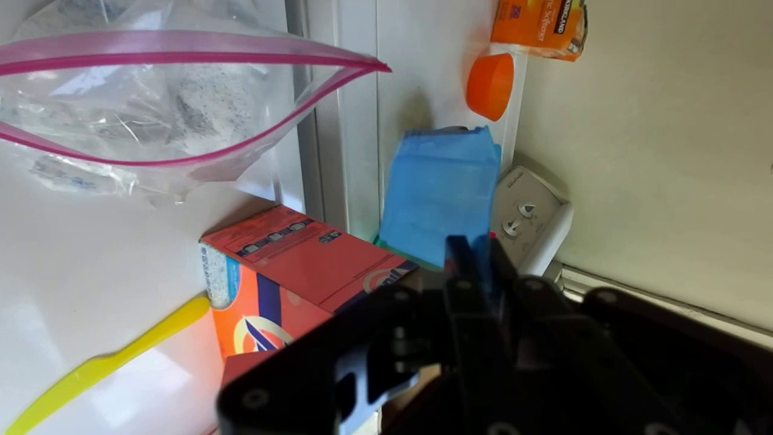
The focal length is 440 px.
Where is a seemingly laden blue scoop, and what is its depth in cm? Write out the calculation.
Location: (444, 173)
Edges: (429, 262), (451, 129)
Apparent size = √((451 − 429)² + (262 − 129)²) = 135 px
True size ≈ 5.5 cm
Depth = focal length × true size / apparent size = 440 × 5.5 / 135 = 17.9 cm
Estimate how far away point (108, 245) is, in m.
0.345
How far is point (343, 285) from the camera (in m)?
0.356
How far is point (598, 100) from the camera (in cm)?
102.3
